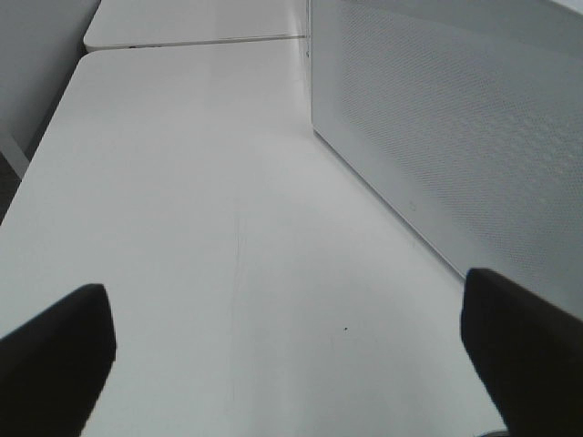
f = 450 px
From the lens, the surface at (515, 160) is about 11.8 inches away.
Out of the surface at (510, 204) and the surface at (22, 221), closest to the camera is the surface at (510, 204).
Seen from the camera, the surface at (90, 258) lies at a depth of 17.5 inches.
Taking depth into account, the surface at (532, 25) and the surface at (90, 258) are 16.2 inches apart.
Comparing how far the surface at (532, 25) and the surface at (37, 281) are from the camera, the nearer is the surface at (532, 25).
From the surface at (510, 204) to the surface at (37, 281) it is 16.4 inches.
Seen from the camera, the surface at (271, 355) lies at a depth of 14.5 inches.
